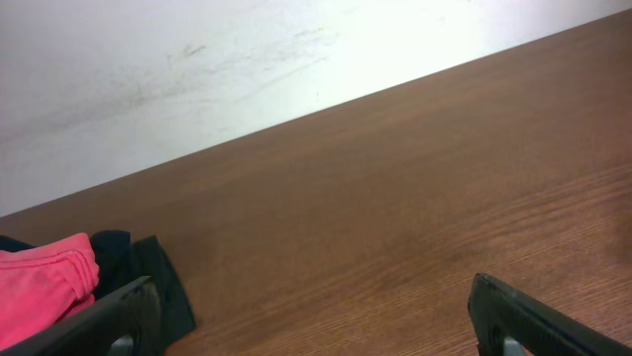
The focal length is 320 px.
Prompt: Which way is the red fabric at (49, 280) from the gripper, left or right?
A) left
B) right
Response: A

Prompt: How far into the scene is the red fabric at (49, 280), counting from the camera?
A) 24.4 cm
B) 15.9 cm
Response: A

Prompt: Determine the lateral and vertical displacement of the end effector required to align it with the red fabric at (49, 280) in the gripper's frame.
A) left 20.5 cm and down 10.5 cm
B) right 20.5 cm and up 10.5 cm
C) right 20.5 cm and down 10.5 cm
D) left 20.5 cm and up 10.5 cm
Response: A

